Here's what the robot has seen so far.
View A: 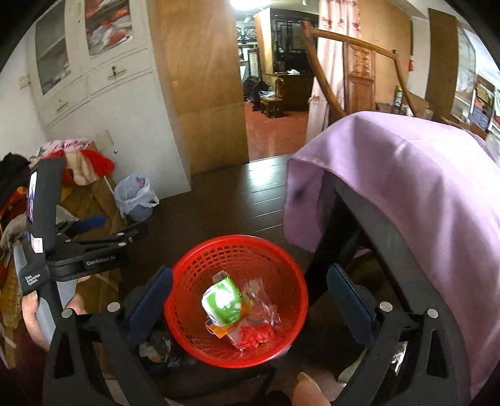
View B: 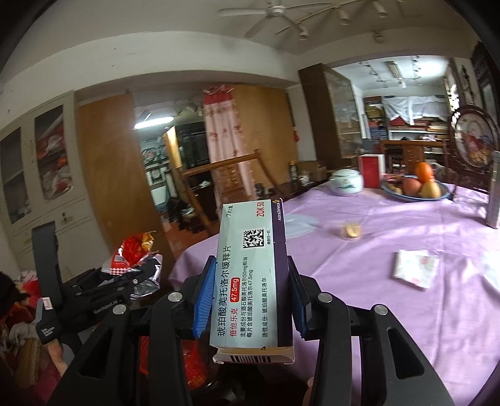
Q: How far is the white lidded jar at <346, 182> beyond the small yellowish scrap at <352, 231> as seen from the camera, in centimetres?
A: 25.9 centimeters.
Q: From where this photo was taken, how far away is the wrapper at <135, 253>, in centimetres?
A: 21.9 centimeters.
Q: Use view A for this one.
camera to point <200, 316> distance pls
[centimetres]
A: 31.7 centimeters.
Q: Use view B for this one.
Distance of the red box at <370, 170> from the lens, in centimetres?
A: 68.1 centimeters.
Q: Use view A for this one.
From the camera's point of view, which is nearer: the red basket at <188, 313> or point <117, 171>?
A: The red basket at <188, 313>.
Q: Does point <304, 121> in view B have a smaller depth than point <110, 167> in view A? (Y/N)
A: N.
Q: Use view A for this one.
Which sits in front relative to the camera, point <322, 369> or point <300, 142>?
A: Point <322, 369>.
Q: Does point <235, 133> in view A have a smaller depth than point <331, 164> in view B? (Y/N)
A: Y.
